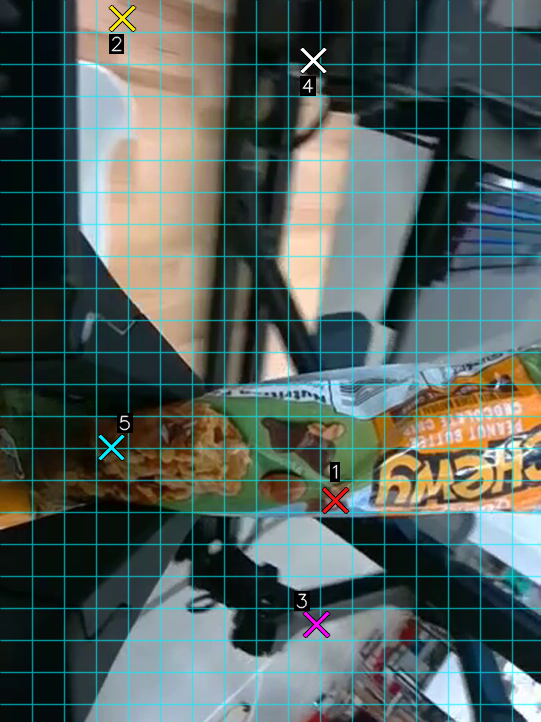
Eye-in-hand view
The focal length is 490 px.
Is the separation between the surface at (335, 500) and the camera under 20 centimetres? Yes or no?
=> Yes
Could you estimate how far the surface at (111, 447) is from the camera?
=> 8.5 centimetres
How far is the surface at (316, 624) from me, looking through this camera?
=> 60.6 centimetres
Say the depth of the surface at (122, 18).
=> 32.5 centimetres
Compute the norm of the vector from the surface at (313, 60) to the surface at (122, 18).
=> 12.8 centimetres
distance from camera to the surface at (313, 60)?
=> 35.7 centimetres
